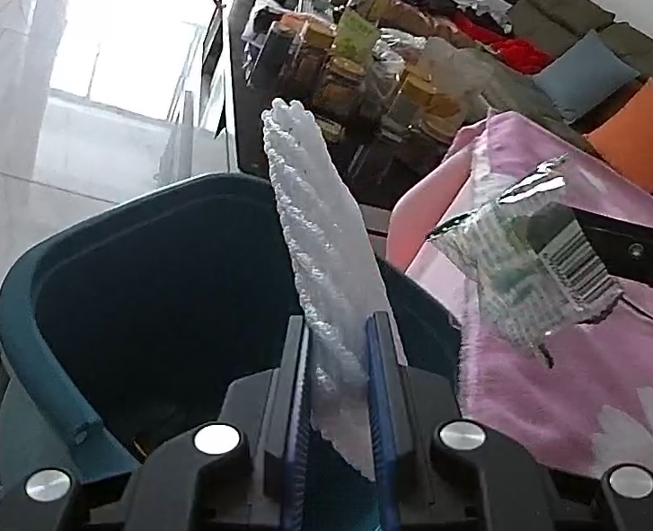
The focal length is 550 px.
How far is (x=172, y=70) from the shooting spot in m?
2.040

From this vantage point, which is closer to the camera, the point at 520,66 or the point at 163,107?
the point at 163,107

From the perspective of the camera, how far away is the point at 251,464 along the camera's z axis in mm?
80

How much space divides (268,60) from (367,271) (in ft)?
3.962

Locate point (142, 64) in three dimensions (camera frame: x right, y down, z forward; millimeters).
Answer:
(-728, -768, 1980)

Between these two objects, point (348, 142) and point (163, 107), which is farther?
point (163, 107)

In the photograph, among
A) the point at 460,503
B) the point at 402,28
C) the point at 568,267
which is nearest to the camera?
the point at 460,503

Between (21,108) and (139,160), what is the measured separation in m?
0.433

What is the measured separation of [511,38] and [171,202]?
113.68 inches

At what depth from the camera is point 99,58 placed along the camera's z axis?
73.90 inches

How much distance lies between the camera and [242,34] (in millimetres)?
1461

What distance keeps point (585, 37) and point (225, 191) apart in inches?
98.41

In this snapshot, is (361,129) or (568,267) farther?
(361,129)

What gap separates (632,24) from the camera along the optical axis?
2.471m

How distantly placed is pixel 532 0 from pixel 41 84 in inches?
105.89

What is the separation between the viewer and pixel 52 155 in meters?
1.405

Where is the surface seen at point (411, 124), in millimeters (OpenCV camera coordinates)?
(180, -295, 1132)

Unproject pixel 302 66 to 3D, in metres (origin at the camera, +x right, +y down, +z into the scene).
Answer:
(-0.055, -0.441, 1.175)

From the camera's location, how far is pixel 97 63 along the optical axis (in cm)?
184.9

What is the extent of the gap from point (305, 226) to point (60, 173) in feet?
4.755

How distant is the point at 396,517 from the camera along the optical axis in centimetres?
7.3

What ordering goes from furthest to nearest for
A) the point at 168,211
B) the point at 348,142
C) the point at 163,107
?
the point at 163,107
the point at 348,142
the point at 168,211

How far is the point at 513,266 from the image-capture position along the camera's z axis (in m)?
0.193
